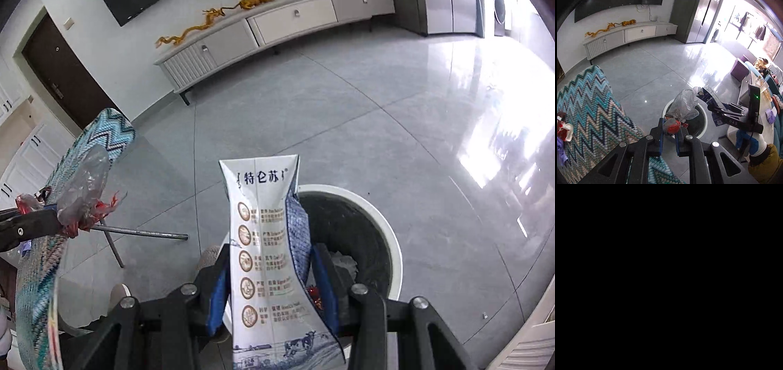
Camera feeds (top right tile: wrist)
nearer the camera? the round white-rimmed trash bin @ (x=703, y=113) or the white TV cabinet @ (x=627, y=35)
The round white-rimmed trash bin.

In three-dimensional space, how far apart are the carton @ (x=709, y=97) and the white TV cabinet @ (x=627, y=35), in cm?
143.0 cm.

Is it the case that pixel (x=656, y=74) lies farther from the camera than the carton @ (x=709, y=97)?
Yes.

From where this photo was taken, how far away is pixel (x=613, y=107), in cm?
18.0 cm.

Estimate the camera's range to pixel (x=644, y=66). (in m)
0.975 m.

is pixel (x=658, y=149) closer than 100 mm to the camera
Yes.

